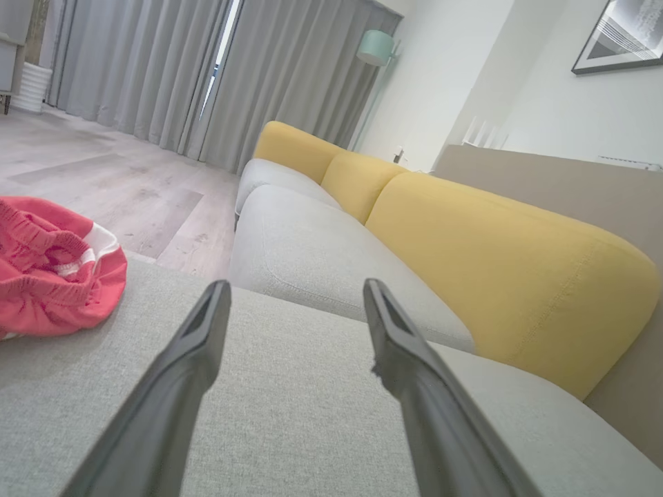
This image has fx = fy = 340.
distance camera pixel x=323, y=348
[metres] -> Somewhere near 0.386 m.
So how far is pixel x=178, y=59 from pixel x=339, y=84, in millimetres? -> Straight line: 1634 mm.
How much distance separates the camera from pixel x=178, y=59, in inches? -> I'd say 125.8 in.
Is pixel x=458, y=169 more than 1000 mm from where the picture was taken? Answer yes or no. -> yes
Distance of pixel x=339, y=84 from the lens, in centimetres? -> Maybe 361.5 cm.
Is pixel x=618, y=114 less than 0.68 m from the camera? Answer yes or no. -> no
